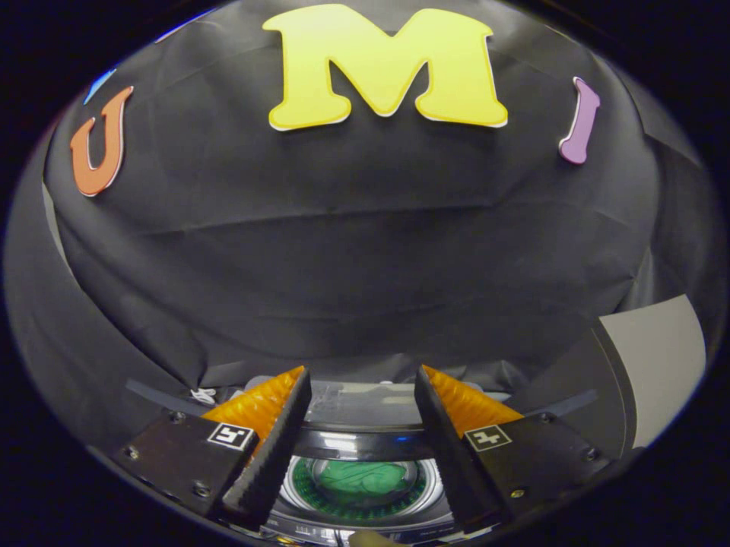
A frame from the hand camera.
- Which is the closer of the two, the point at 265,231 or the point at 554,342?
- The point at 265,231
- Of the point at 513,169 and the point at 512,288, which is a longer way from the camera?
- The point at 512,288
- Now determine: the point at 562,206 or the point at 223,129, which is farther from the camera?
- The point at 562,206
